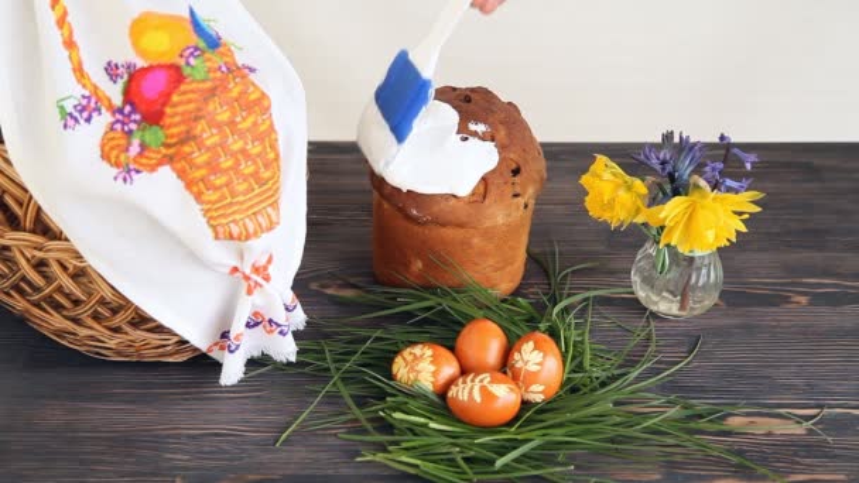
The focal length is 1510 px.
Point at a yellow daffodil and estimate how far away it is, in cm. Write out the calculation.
Location: (704, 218)
Endpoints: (656, 225), (762, 197)
Span in pixels = sqrt((762 - 656)^2 + (225 - 197)^2) = 110 px
Real span: about 8.8 cm
Depth = focal length * real span / span in pixels = 1510 * 8.8 / 110 = 120.8 cm
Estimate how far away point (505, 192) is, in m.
1.257
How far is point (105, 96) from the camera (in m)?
1.136
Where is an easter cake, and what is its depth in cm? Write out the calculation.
Location: (458, 197)
Endpoints: (418, 284), (502, 100)
Span in pixels = sqrt((502 - 418)^2 + (284 - 100)^2) = 202 px
Real span: about 16.9 cm
Depth = focal length * real span / span in pixels = 1510 * 16.9 / 202 = 126.3 cm
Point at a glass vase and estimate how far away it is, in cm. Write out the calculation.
Location: (676, 280)
Endpoints: (632, 273), (721, 288)
Span in pixels = sqrt((721 - 632)^2 + (288 - 273)^2) = 90 px
Real span: about 7.8 cm
Depth = focal length * real span / span in pixels = 1510 * 7.8 / 90 = 130.9 cm
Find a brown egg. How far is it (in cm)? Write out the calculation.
Location: (485, 398)
Endpoints: (448, 397), (520, 400)
Span in pixels = sqrt((520 - 448)^2 + (400 - 397)^2) = 72 px
Real span: about 5.6 cm
Depth = focal length * real span / span in pixels = 1510 * 5.6 / 72 = 117.4 cm
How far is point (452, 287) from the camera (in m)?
1.306
